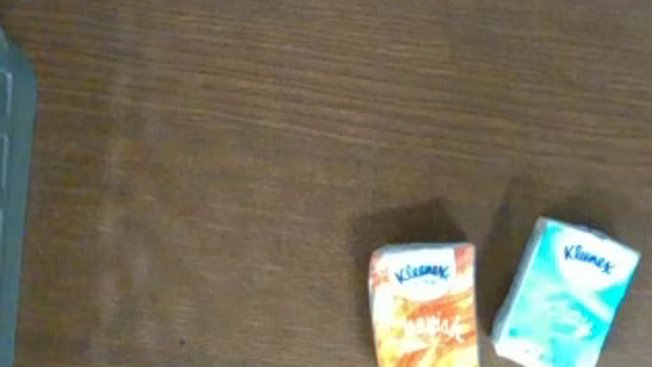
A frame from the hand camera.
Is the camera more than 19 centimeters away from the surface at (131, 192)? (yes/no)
Yes.
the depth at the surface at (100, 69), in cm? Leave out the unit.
39.1
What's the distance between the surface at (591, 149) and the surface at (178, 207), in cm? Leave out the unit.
23.0
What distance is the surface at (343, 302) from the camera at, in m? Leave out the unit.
0.370
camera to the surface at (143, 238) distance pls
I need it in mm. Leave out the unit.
384
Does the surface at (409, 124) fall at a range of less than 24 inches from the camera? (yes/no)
Yes.
